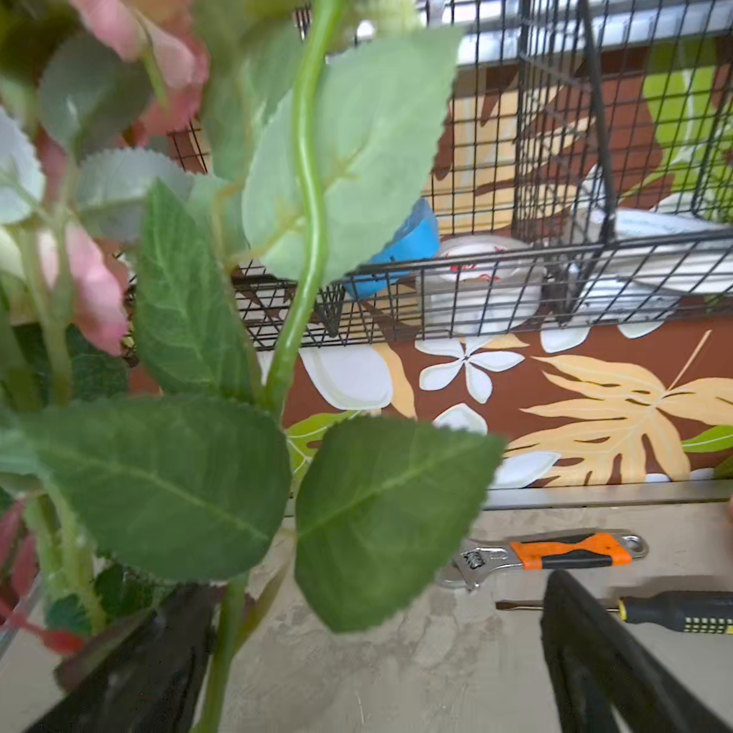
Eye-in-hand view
(1) Looking at this frame, how far are the fingertips from the stem at (228,642)? Roughly is fine.
Solution: 35 millimeters.
(2) Determine the axial distance between the fingertips and the screwdriver at (696,612). Roughly is fine.
Solution: 136 millimeters.
(3) How deep is the pink flower at (98,273) relative to the fingertips, in the gripper's pointing direction? Roughly is fine.
Solution: 22 millimeters.
(4) What vertical jog, in the end effector's frame, puts the fingertips in line with the screwdriver at (696,612)? Roughly is fine.
Solution: Down by 213 millimeters.
